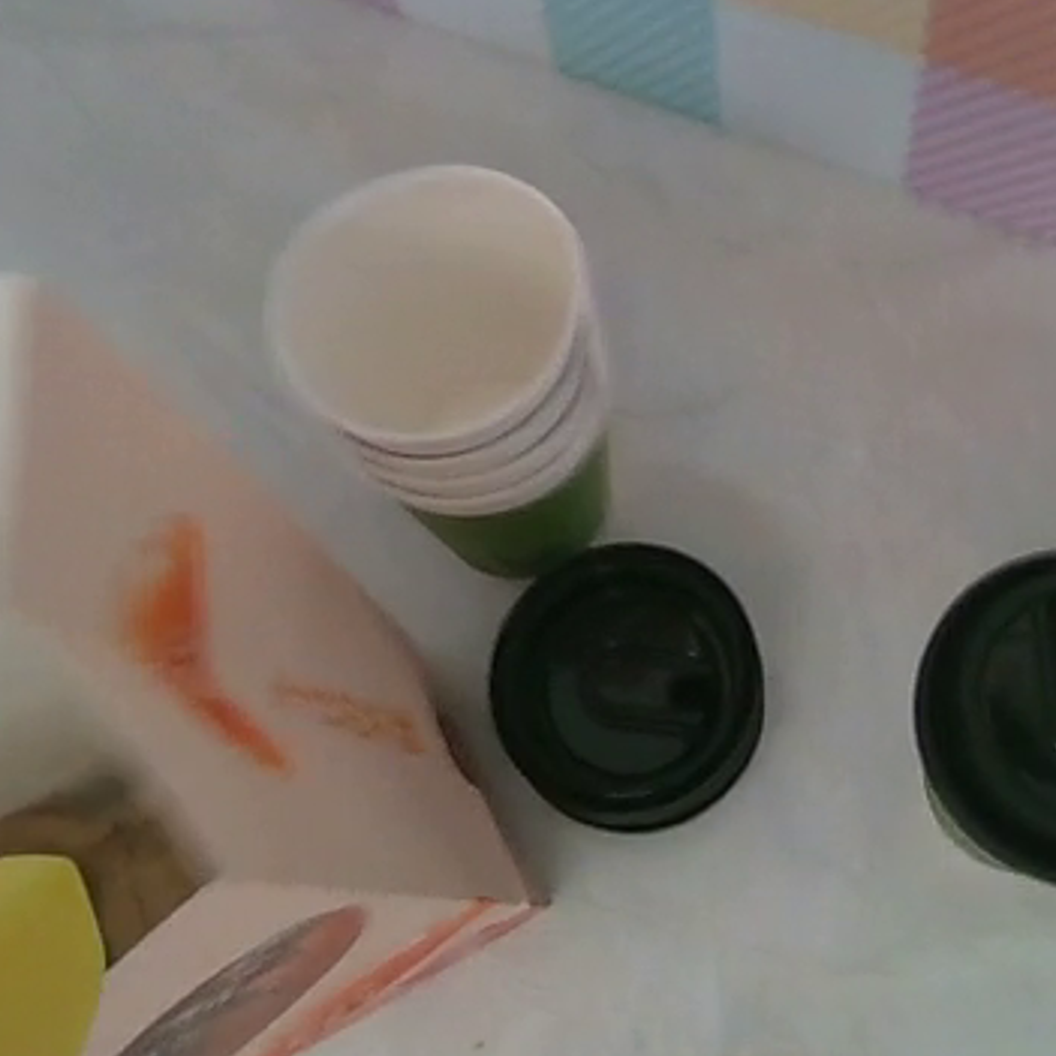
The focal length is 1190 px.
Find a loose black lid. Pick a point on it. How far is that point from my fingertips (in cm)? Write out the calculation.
Where the fingertips would meet: pixel (681, 913), depth ≈ 9.3 cm
Loose black lid: pixel (624, 684), depth ≈ 39.6 cm
Ahead = object depth - fingertip depth = 39.6 - 9.3 = 30.3 cm
Right of the fingertips ≈ -1.4 cm
Down from the fingertips ≈ 3.8 cm
Total distance = √(ahead² + right² + down²) = √(30.3² + (-1.4)² + 3.8²) = 30.6 cm
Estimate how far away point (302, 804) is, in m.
0.218
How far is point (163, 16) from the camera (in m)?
0.597
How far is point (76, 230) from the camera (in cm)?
54.3
